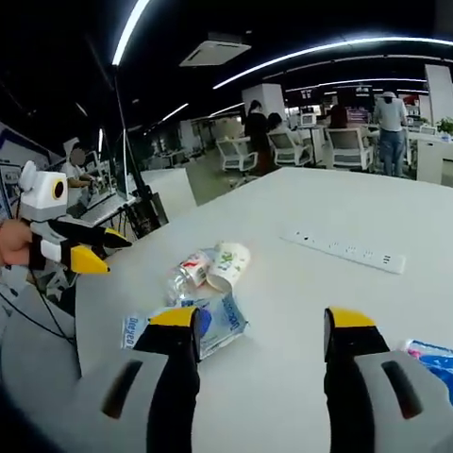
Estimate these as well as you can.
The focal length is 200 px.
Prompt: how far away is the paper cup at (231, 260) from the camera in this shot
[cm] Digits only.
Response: 35.9

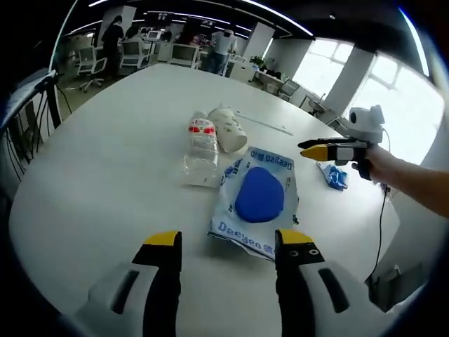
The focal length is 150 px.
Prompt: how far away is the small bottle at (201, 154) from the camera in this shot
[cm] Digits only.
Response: 21.4

